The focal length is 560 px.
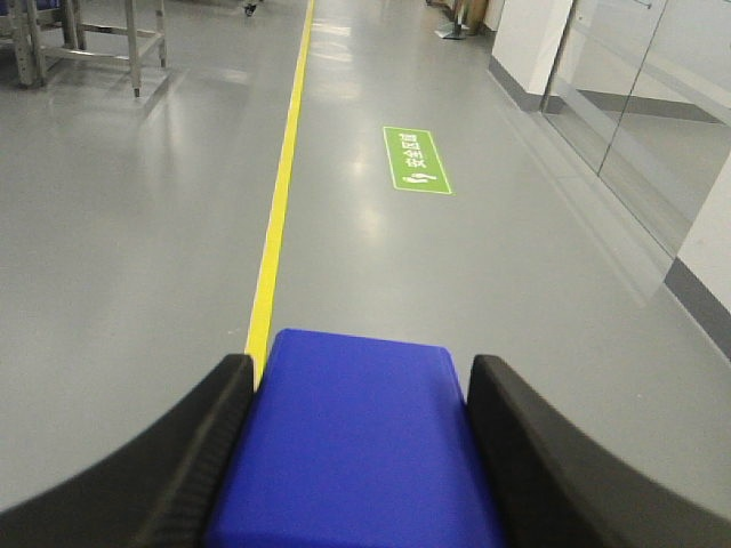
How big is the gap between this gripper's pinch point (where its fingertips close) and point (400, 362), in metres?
0.026

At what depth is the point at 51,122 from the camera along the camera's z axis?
2.548 meters

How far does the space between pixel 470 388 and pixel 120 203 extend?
2.146m

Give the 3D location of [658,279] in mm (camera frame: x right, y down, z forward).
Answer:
(1098, 87, 2145)

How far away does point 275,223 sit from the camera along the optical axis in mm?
2086

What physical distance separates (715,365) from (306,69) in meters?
2.932

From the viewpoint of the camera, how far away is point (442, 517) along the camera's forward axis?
0.221 ft

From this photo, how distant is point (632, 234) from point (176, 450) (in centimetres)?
261.0

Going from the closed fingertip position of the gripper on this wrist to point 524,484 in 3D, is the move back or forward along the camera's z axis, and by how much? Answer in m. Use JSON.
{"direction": "back", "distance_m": 0.032}

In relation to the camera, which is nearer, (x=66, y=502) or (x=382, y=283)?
(x=66, y=502)

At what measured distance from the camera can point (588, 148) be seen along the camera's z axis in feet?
9.936

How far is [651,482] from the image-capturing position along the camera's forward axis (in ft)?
0.263

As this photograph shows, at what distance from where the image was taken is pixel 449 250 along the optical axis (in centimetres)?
210.0

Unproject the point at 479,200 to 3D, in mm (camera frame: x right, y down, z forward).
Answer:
(496, -244, 2482)

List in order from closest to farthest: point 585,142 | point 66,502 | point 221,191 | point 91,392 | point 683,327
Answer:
point 66,502 → point 91,392 → point 683,327 → point 221,191 → point 585,142

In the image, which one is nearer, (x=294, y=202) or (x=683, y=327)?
(x=683, y=327)

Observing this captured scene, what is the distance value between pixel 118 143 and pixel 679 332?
2298 mm

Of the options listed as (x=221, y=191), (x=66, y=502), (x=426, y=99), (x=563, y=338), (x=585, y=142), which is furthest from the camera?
(x=426, y=99)

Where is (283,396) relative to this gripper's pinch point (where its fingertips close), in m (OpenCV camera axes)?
(-0.018, 0.001, 0.003)

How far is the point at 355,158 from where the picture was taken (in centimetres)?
267.6

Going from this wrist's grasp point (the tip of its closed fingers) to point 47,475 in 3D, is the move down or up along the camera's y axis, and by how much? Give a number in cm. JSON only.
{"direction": "down", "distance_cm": 41.0}

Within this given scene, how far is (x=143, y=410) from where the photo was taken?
4.291ft

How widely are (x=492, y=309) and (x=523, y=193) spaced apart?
96.6 centimetres

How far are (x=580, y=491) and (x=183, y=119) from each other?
9.673 ft

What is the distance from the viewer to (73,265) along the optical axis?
1.718 m

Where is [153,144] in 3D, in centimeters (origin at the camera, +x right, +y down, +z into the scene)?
(-93.0, -49.0, 249.6)

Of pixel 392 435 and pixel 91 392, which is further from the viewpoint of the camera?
pixel 91 392
